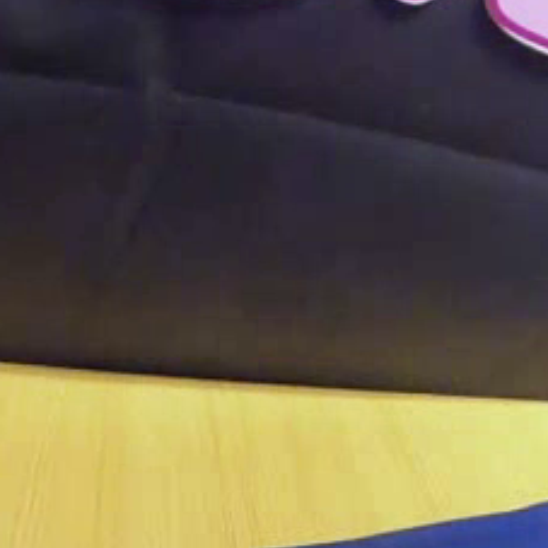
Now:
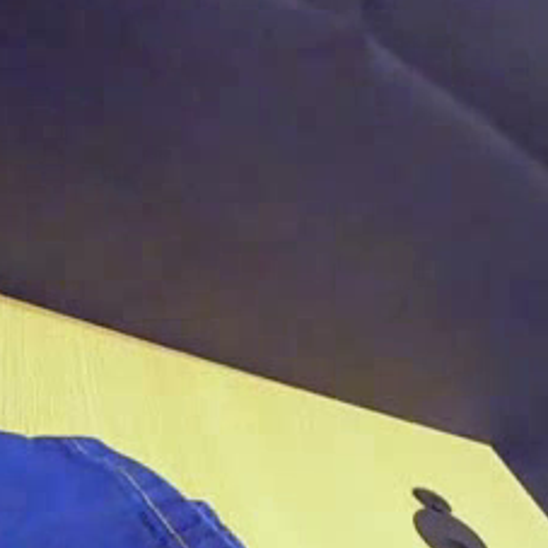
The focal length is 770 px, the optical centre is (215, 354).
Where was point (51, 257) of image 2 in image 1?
[465, 360]
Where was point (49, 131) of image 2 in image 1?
[461, 292]
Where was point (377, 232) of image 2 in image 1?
out of view
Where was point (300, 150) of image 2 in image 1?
out of view
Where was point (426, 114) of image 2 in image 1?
out of view
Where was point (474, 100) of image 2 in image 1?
out of view
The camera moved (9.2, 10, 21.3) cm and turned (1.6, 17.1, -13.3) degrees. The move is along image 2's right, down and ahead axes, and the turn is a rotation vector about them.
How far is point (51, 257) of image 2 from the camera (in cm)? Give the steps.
In image 1: (465, 360)
Lens distortion: too large to triangulate
Depth ~ 37.8 cm
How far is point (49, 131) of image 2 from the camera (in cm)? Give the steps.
In image 1: (461, 292)
Lens distortion: too large to triangulate
Depth ~ 32.4 cm
